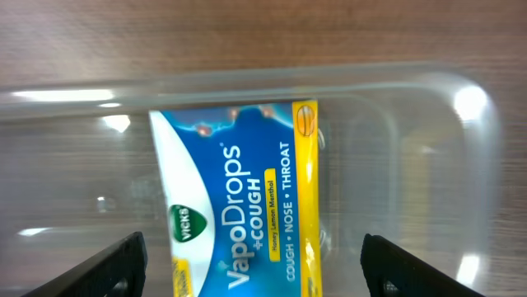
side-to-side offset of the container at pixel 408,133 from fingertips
9.1 centimetres to the right
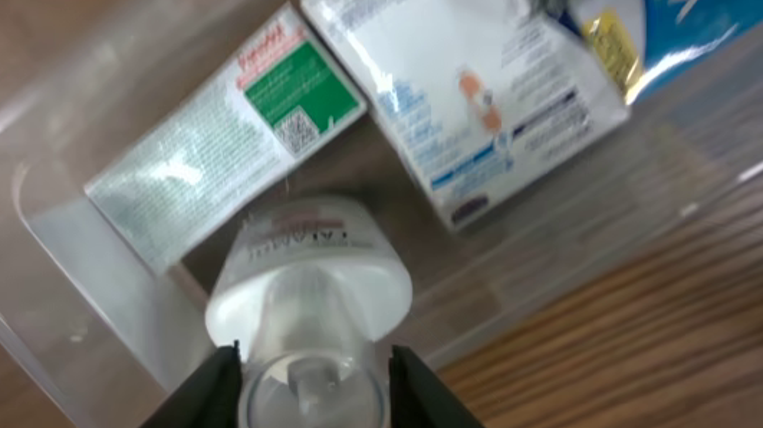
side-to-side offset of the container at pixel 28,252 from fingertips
15.6 centimetres to the left
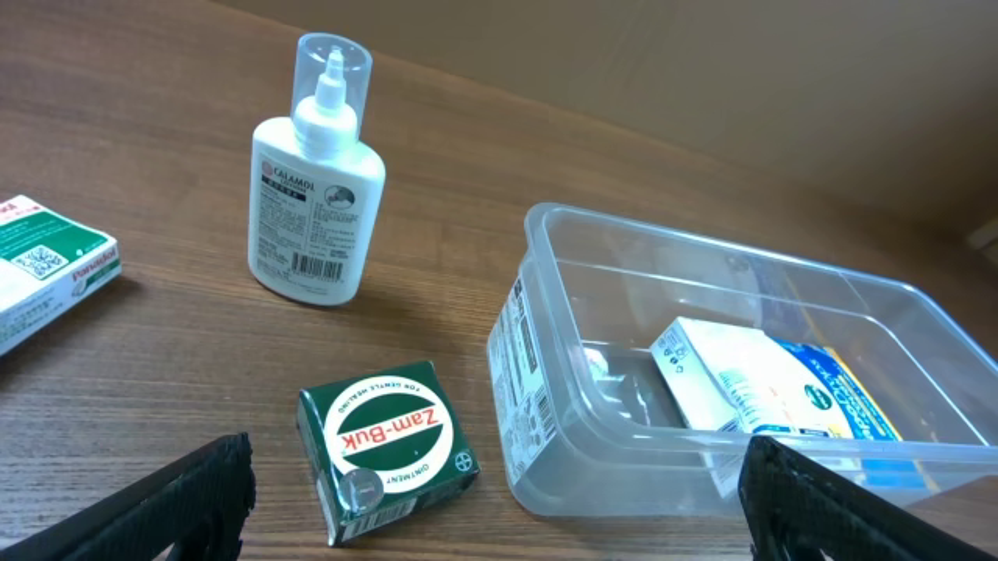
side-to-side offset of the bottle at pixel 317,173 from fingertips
8.1 centimetres to the left
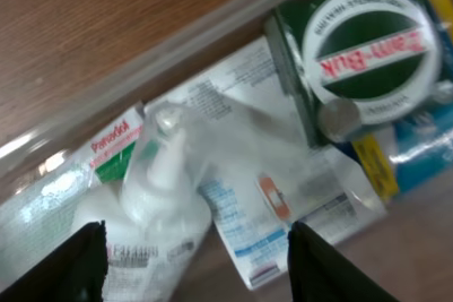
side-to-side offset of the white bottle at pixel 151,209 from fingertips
2.0 centimetres to the left
